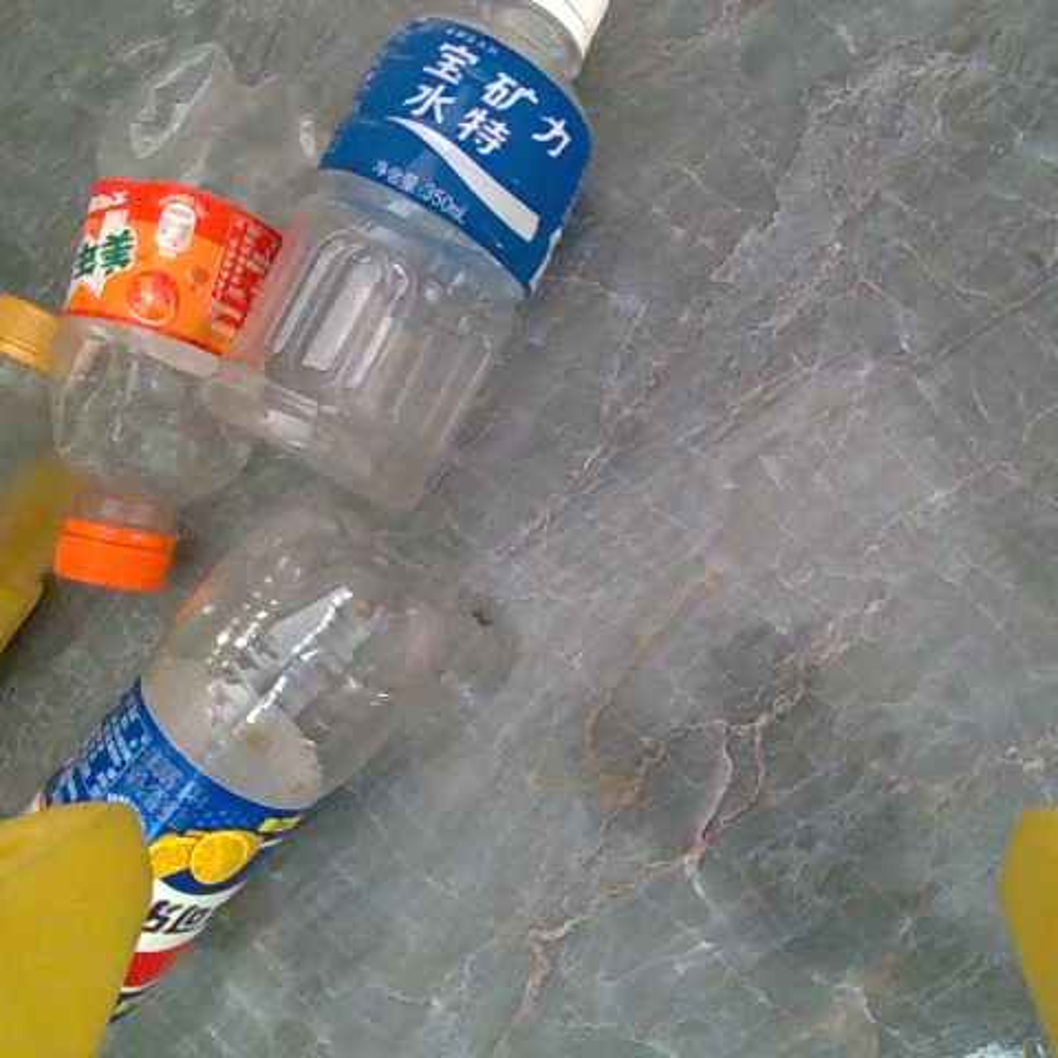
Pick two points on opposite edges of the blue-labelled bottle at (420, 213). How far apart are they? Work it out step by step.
Actual size ≈ 6.4 cm
Edges: (322, 161), (539, 277)
Apparent size = √((539 − 322)² + (277 − 161)²) = 246 px
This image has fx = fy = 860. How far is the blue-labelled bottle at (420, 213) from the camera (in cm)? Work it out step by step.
Depth = focal length × actual size / apparent size = 860 × 6.4 / 246 = 22.4 cm
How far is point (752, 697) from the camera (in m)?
0.23
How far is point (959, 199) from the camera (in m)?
0.24
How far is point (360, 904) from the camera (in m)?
0.25
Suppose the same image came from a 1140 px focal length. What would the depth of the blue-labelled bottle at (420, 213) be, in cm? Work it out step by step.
Depth = focal length × actual size / apparent size = 1140 × 6.4 / 246 = 29.7 cm
